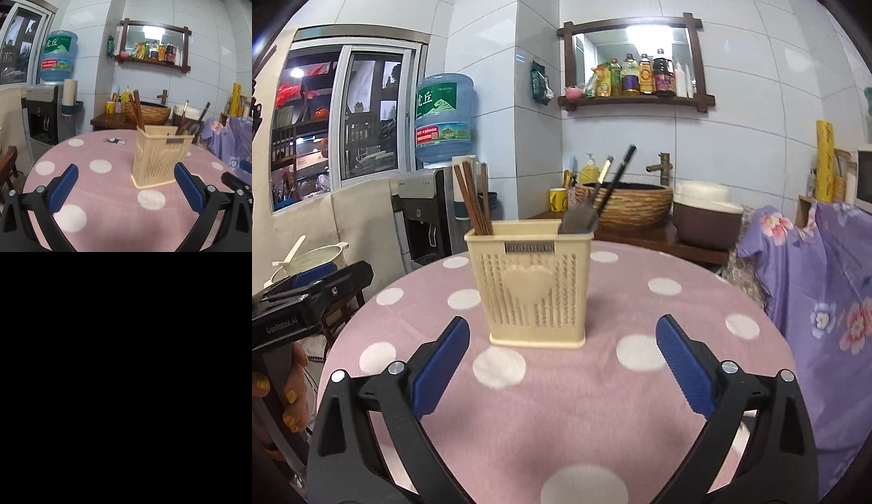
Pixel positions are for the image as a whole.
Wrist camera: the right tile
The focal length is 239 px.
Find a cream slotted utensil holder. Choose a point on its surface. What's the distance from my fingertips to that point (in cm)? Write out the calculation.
Where the fingertips would meet: at (564, 316), depth ≈ 12.9 cm
Cream slotted utensil holder: at (531, 287), depth ≈ 26.4 cm
Ahead = object depth − fingertip depth = 26.4 − 12.9 = 13.5 cm
Right of the fingertips ≈ -3.6 cm
Down from the fingertips ≈ 0.4 cm
Distance = √(ahead² + right² + down²) = √(13.5² + (-3.6)² + 0.4²) = 14.0 cm
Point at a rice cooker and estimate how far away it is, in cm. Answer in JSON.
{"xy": [705, 221], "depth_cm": 57.4}
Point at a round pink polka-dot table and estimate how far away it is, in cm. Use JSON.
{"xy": [562, 407], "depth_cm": 21.0}
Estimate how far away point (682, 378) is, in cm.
7.9
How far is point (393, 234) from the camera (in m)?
0.90
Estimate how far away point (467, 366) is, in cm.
25.7
